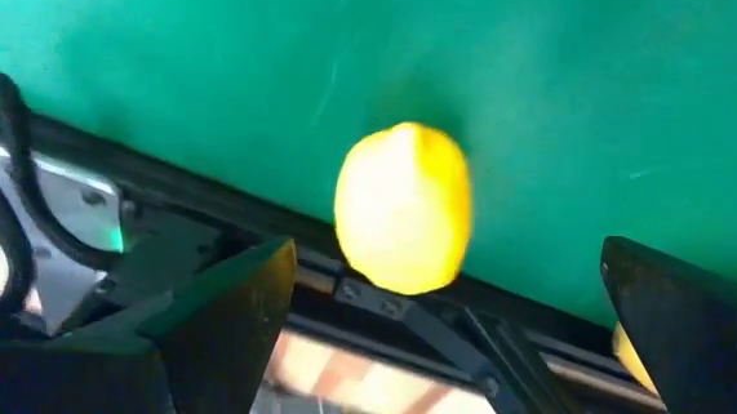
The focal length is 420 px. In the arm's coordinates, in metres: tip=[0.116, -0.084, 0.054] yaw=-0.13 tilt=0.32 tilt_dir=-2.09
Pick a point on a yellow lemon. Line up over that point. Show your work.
Yellow lemon: at (402, 208)
Where the gripper would land: (459, 191)
Offset right in the picture ≈ -0.017 m
Offset up in the picture ≈ -0.002 m
Picture right, in the arm's axes = (cos(yaw), sin(yaw)) = (cos(-0.13), sin(-0.13)) = (0.992, -0.130)
Picture up, in the arm's axes = (-sin(yaw), cos(yaw)) = (0.130, 0.992)
Move = offset right · picture right + offset up · picture up = -0.017 · (0.992, -0.130) + (-0.002) · (0.130, 0.992) = (-0.017, 0.000) m
Target = tip + move = (0.116, -0.084) + (-0.017, 0.000) = (0.099, -0.084) m
Distance to move = √((-0.017)² + 0.000²) = 0.017 m
Lined up before the move (within 0.02 m)? 0.017 < 0.02, so yes
